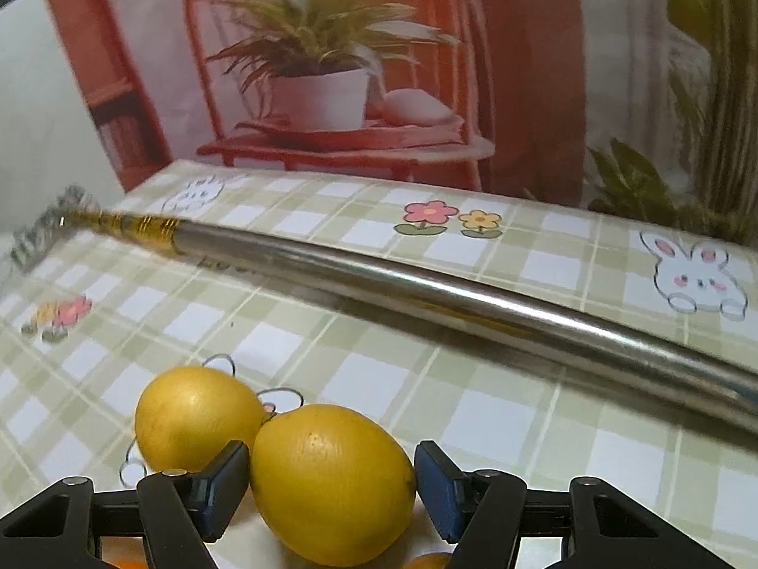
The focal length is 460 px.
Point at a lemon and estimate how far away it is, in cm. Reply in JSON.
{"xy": [330, 480], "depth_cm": 11.8}
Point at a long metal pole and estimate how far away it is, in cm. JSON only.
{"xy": [637, 361], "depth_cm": 18.0}
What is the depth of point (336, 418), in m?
0.13
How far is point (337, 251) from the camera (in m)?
0.28
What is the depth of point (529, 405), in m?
0.21
